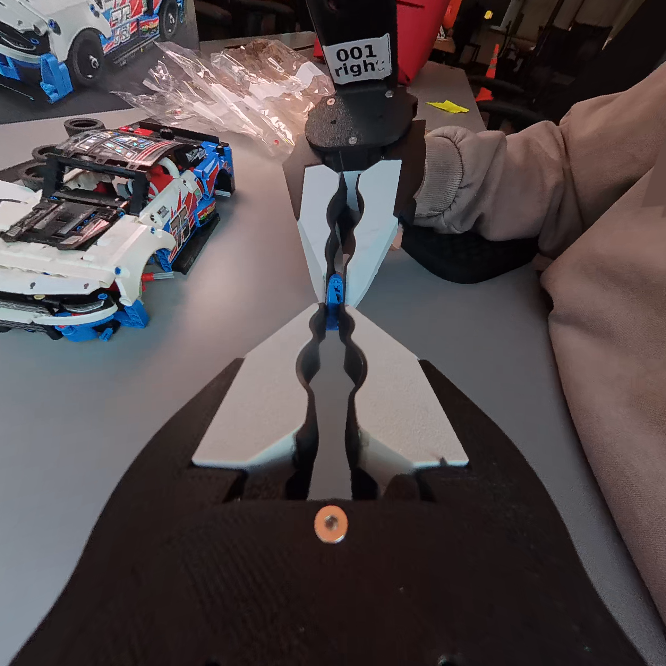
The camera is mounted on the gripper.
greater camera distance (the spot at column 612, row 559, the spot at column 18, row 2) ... the spot at column 18, row 2
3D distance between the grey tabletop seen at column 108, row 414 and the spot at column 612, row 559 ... 0.305m
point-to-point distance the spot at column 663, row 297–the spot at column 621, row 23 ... 7.346m
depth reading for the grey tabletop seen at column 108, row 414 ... 0.168m
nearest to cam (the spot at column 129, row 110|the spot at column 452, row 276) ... the spot at column 452, row 276
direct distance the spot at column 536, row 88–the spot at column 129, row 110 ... 4.753m
